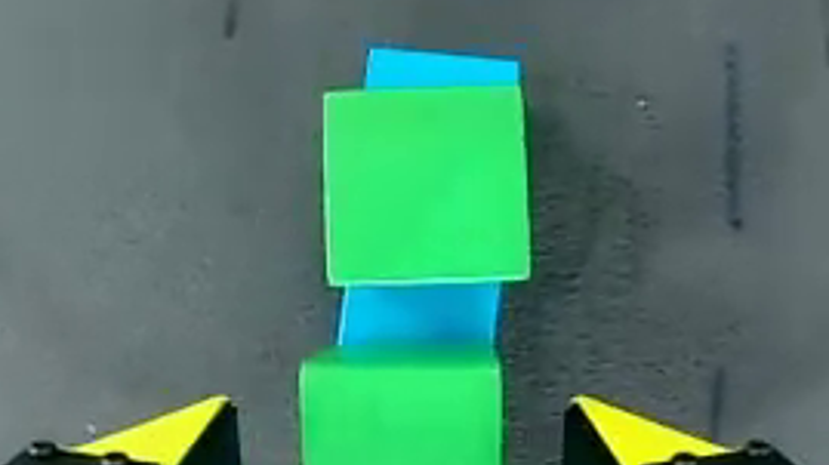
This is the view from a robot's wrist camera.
The true width of the green cube at (x=420, y=164) is 3.0 cm.
From the viewpoint of this photo, the green cube at (x=420, y=164) is 9.7 cm away.
